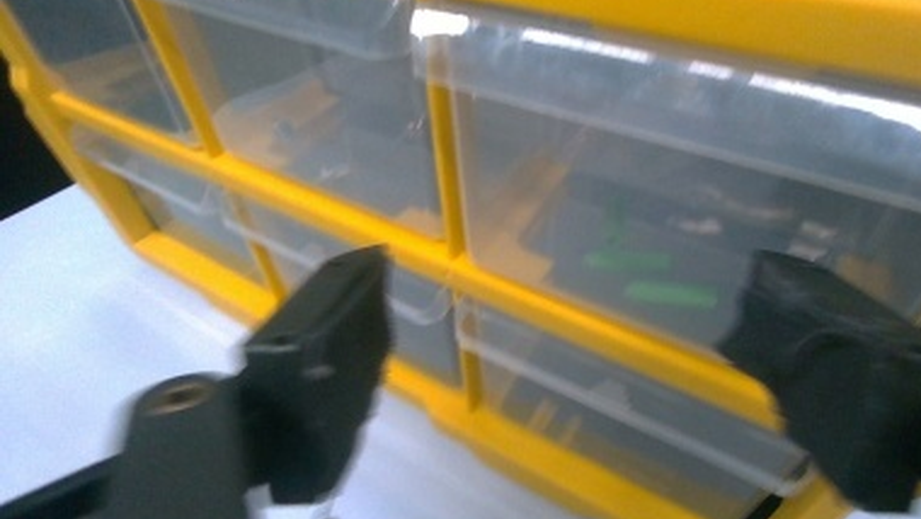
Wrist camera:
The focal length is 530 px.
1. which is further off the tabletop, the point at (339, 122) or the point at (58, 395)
The point at (339, 122).
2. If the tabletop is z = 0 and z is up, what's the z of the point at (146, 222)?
0.030 m.
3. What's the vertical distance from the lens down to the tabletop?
0.240 m.
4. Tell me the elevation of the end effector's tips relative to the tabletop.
0.155 m.
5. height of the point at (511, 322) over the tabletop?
0.105 m.
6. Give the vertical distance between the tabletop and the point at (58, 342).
0.000 m.
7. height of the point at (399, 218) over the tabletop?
0.123 m.
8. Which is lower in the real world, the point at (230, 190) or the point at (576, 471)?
The point at (576, 471).
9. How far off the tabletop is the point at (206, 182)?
0.105 m.
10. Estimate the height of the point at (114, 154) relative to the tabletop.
0.097 m.
